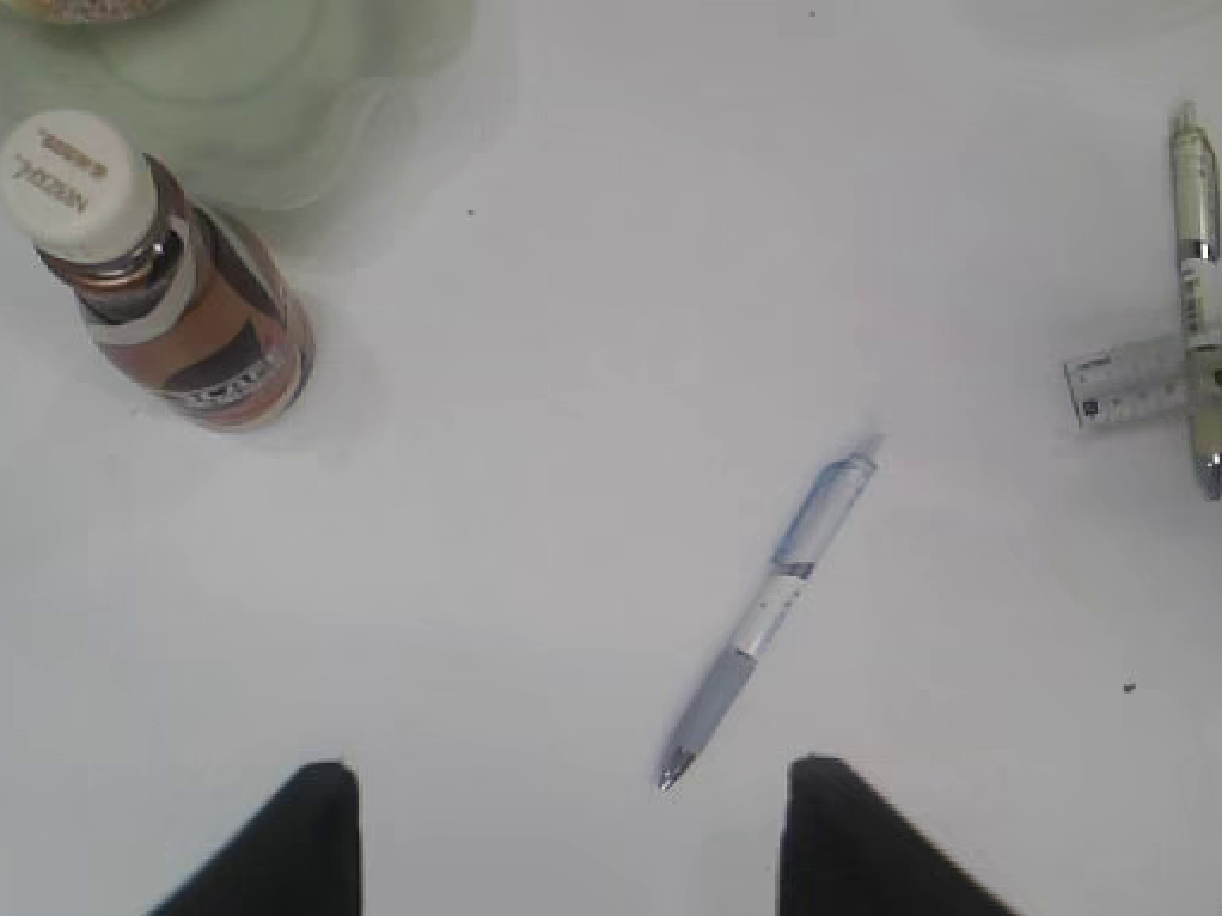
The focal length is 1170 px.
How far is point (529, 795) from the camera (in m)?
0.416
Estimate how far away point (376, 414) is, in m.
0.427
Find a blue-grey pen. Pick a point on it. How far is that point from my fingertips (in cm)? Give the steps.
Where the fingertips would meet: pixel (572, 846), depth: about 12.0 cm
Blue-grey pen: pixel (842, 479), depth: about 42.1 cm
Forward = object depth - fingertip depth = 42.1 - 12.0 = 30.1 cm
Right of the fingertips: about 10.2 cm
Down from the fingertips: about -5.2 cm
Straight-line distance = sqrt(forward^2 + right^2 + down^2) = sqrt(30.1^2 + 10.2^2 + (-5.2)^2) = 32.2 cm
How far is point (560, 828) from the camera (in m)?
0.415
